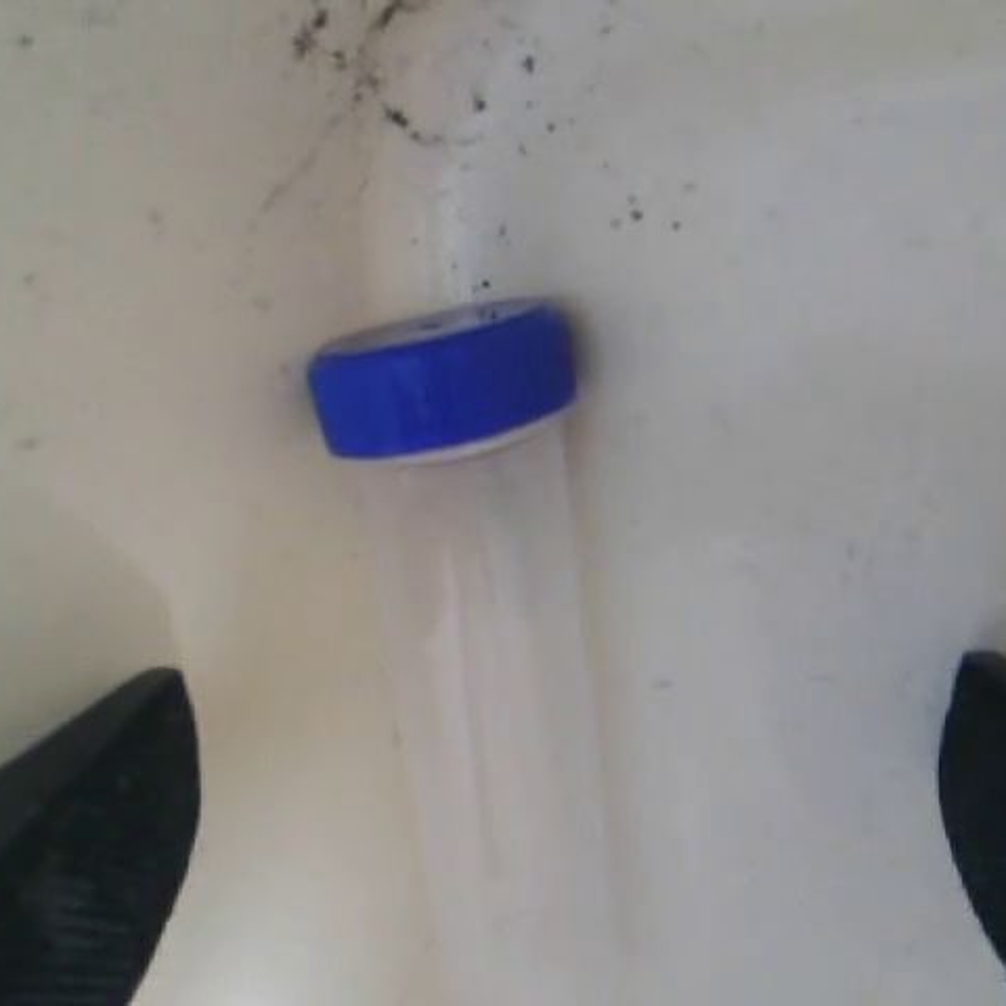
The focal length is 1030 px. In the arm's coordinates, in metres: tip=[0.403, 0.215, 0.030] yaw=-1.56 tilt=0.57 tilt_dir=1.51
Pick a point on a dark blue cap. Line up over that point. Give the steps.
Dark blue cap: pixel (453, 378)
Spot straight below the gripper: (634, 675)
Gap right in the image ≈ -0.011 m
Gap up in the image ≈ 0.043 m
Image right, in the arm's axes = (cos(yaw), sin(yaw)) = (cos(-1.56), sin(-1.56)) = (0.011, -1.000)
Image up, in the arm's axes = (-sin(yaw), cos(yaw)) = (1.000, 0.011)
Move = gap right × image right + gap up × image up = -0.011 × (0.011, -1.000) + 0.043 × (1.000, 0.011) = (0.043, 0.011) m
Goal = tip + move = (0.403, 0.215) + (0.043, 0.011) = (0.446, 0.226) m
Length of the move = √(0.043² + 0.011²) = 0.044 m
Lined up before moving (within 0.02 m)? 0.044 ≥ 0.02, so no
